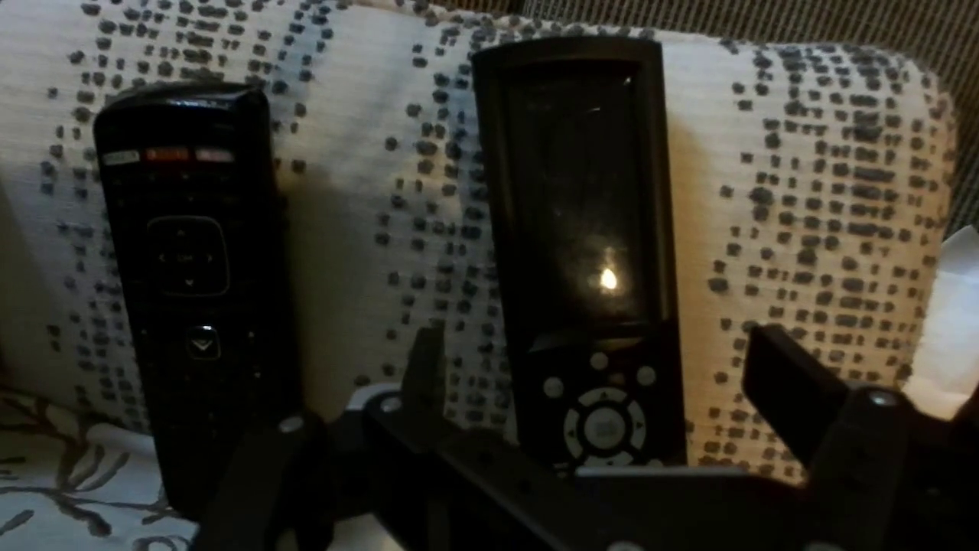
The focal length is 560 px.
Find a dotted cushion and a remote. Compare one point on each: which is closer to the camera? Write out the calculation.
Dotted cushion: pixel (814, 123), depth ≈ 20.0 cm
Remote: pixel (181, 132), depth ≈ 17.0 cm
Compare the depths: 17.0 < 20.0
Closer to the camera: remote
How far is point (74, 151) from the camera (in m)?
0.197
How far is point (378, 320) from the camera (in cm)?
20.1
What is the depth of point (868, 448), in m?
0.092
